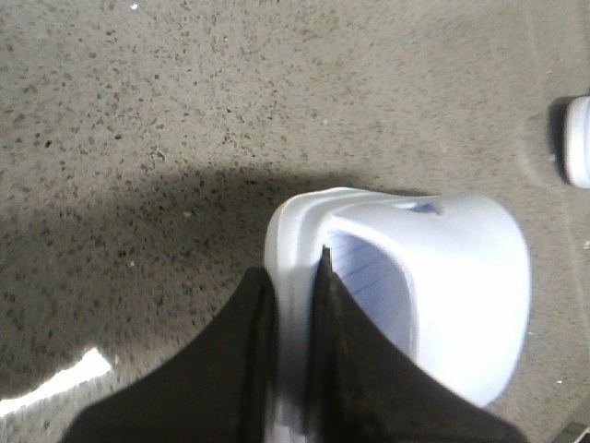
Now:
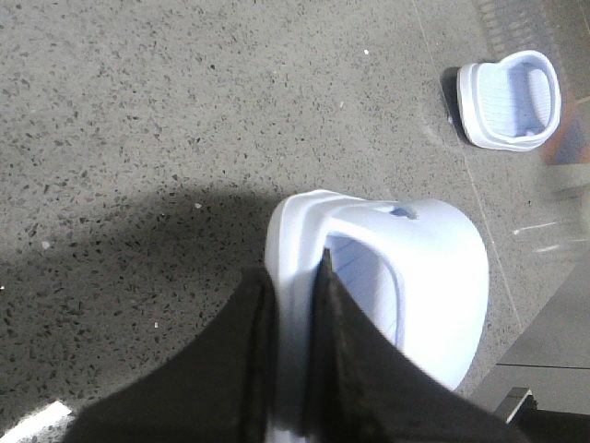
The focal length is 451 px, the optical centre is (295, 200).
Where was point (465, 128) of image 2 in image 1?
[567, 167]
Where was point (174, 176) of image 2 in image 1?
hidden
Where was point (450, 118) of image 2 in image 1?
[552, 156]
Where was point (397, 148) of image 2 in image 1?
[495, 192]
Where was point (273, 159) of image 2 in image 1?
hidden
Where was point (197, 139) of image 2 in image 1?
hidden
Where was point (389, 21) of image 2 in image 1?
[501, 51]
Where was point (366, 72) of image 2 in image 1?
[472, 110]
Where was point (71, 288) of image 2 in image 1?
hidden
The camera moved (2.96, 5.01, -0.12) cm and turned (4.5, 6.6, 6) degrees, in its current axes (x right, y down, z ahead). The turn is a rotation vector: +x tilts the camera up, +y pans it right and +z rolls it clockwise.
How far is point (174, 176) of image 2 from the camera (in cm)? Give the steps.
Same point in image 1: hidden, so can't triangulate
Depth ≈ 22.5 cm
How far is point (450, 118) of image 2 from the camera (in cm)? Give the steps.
Same point in image 1: (552, 156)
Lens distortion: small
With the camera's turn undone = (552, 156) rotated by (-4.5, -6.6, -6) degrees = (482, 171)
Parallax in y = 171 − 118 = 53 px
Pixels from centre = 171 − 200 = -29 px
Depth = (focal length × move down − pixels from centre × move ahead) ÷ parallax = (451 × 5.01 − (-29) × (-0.12)) ÷ 53 = (2259.51 − 3.48) ÷ 53 = 2256.03 ÷ 53 = 42.6 cm
